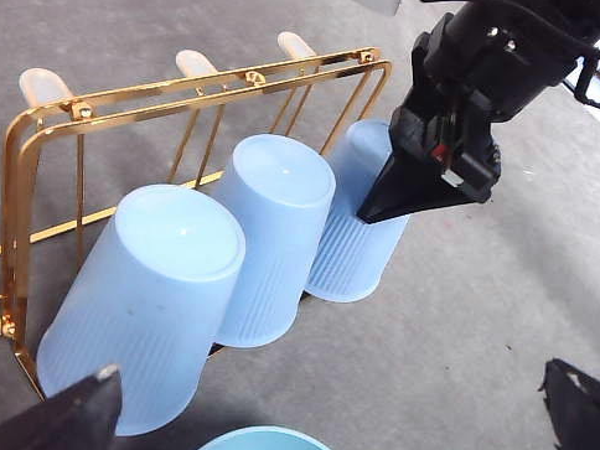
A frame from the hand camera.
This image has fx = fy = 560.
Input: Which of the two, the gold rack at (75,117) or the cup at (144,305), is closer to the fingers of the gripper?
Output: The cup.
